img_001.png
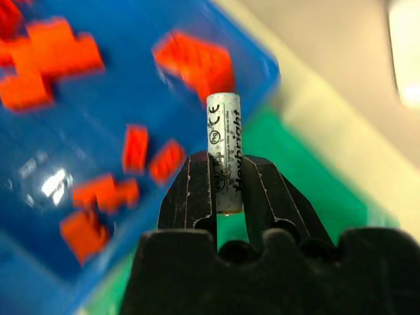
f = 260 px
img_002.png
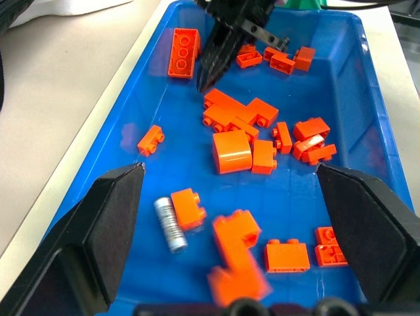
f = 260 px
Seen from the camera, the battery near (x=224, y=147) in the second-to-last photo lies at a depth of 10.2 centimeters.
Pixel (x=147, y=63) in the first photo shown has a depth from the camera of 21.7 centimeters.
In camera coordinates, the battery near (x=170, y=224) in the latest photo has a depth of 20.0 centimeters.
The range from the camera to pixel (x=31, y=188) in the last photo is 23.9 centimeters.
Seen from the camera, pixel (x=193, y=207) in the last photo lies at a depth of 20.5 centimeters.
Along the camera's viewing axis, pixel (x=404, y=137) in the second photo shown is 26.6 centimeters out.
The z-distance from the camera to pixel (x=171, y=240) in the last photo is 19.4 centimeters.
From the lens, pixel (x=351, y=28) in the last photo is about 28.9 centimeters away.
